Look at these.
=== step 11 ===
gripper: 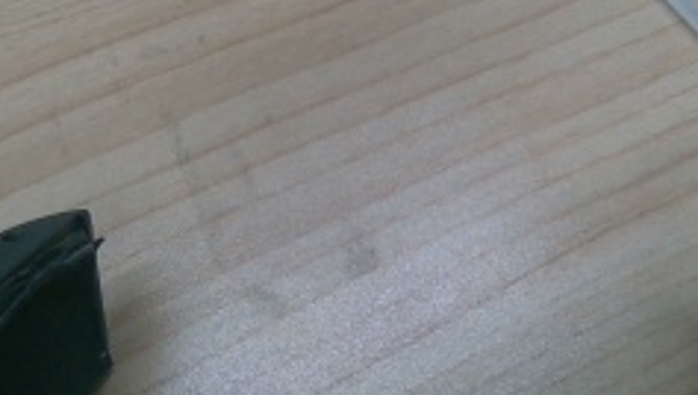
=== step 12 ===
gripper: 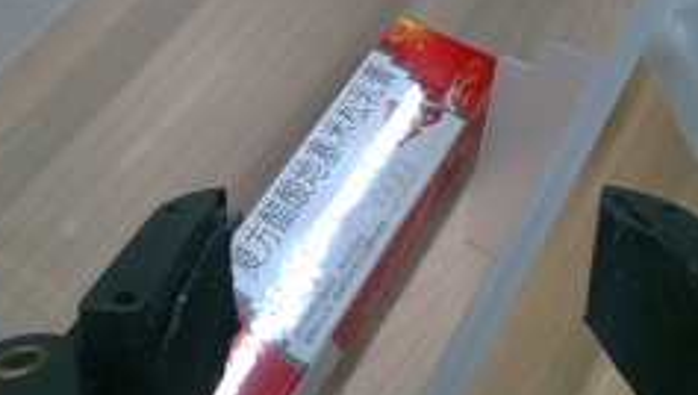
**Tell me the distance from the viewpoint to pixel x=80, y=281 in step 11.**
0.078m.

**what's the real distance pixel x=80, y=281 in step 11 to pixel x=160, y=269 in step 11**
0.027m.

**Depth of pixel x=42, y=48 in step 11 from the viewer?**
0.123m.

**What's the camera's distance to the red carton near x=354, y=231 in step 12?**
0.187m.

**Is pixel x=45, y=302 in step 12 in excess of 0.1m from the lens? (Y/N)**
Y.

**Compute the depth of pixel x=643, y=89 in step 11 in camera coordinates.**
0.120m.

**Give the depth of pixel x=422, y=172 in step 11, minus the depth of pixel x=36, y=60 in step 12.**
-0.146m.

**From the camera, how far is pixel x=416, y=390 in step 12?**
0.191m.

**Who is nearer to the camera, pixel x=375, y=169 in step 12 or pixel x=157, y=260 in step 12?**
Pixel x=157, y=260 in step 12.

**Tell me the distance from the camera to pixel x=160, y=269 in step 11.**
0.105m.

